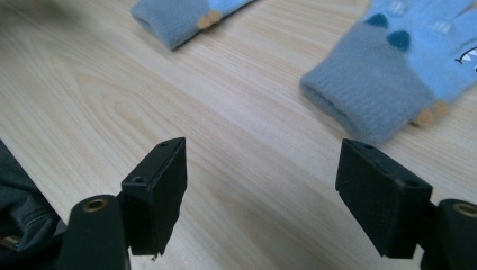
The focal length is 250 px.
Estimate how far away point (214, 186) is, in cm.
13.4
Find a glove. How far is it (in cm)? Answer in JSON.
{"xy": [174, 19], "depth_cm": 18.0}
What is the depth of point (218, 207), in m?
0.129
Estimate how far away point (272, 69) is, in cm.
16.3
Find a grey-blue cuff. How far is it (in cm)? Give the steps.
Location: (365, 87)
Edges: (333, 49), (406, 123)
Apparent size = sqrt((406 - 333)**2 + (123 - 49)**2) = 104 px
True size ~ 5.8 cm
Depth = focal length * true size / apparent size = 250 * 5.8 / 104 = 13.9 cm
